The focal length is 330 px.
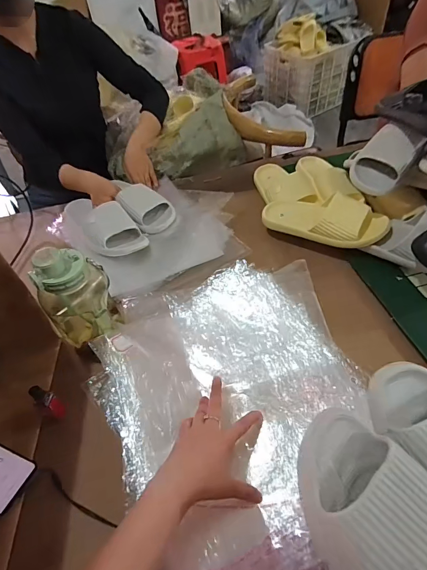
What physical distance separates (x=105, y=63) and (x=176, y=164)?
342mm

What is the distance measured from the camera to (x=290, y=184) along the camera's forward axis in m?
0.880

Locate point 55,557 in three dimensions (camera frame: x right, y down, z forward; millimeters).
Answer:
(-213, 369, 411)

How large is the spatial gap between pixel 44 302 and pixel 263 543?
18.14 inches

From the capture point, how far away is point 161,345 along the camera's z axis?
21.74 inches

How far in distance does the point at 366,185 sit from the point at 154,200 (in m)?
0.493

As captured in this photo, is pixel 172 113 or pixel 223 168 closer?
pixel 223 168

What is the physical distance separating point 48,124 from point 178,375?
0.857 meters

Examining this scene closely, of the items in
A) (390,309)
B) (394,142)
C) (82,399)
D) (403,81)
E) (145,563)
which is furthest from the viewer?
(403,81)

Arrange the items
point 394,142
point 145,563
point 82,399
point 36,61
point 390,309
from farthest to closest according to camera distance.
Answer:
point 36,61
point 394,142
point 390,309
point 82,399
point 145,563

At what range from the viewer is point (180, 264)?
73.6cm

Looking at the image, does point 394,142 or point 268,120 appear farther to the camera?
point 268,120

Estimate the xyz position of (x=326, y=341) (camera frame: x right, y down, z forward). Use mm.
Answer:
(181, 92, 528)

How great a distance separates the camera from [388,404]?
1.081ft

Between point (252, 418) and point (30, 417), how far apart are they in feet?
1.182

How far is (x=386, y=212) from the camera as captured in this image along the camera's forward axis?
2.590 ft

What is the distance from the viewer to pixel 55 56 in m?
0.974

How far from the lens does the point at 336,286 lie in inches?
27.20

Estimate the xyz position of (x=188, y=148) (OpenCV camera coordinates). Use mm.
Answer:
(-72, -376, 983)

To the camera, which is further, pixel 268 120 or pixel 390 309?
pixel 268 120

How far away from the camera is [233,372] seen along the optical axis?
0.528 meters

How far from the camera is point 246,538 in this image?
0.377m

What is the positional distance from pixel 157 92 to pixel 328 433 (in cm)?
109.9
